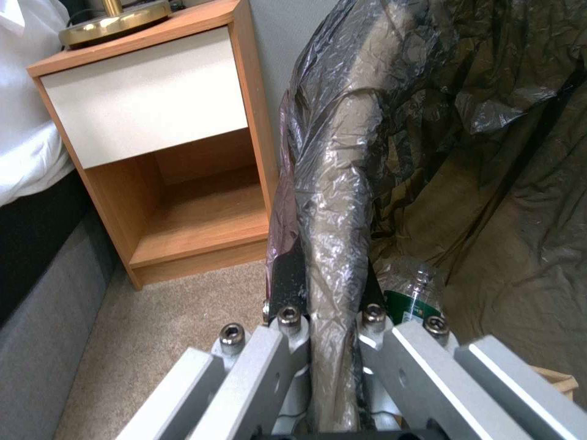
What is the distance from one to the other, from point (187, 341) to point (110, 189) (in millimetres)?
317

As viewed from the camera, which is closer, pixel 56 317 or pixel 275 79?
pixel 56 317

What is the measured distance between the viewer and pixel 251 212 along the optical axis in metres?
0.776

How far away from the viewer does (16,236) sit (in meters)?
0.507

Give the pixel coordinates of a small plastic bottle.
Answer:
(415, 293)

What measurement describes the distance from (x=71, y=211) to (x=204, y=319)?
0.335 m

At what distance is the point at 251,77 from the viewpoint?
23.33 inches

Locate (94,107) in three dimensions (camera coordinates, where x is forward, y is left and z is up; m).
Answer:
(0.543, 0.357, 0.156)

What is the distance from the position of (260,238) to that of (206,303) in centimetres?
16.7

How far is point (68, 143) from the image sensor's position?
584 millimetres

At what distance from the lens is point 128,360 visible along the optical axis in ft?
2.062

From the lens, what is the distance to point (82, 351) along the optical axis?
0.654m

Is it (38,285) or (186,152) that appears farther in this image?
(186,152)

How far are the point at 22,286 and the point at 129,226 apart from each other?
244 mm

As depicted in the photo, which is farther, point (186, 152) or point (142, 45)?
point (186, 152)

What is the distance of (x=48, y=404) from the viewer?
0.546 meters

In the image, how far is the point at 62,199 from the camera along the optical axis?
62.2 cm

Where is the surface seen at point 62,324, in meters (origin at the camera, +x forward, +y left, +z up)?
(0.602, 0.460, -0.153)
